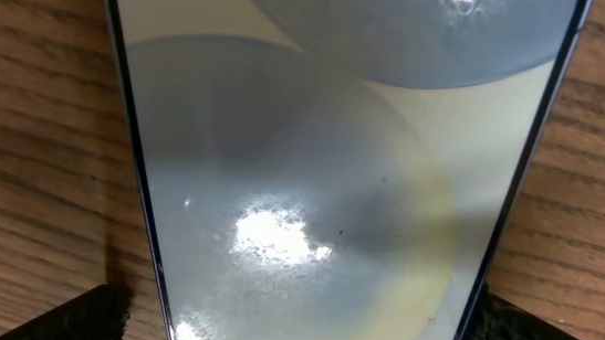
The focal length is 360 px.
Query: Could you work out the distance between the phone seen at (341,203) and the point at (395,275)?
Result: 2.4 cm
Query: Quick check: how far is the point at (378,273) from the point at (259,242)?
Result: 2.9 cm
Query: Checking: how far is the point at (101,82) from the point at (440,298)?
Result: 9.0 cm
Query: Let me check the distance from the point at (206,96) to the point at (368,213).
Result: 4.1 cm
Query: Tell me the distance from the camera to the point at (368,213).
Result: 7.7 cm
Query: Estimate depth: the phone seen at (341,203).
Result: 7.6 cm
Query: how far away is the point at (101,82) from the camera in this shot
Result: 7.0 cm
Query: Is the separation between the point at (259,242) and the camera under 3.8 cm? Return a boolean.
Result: false
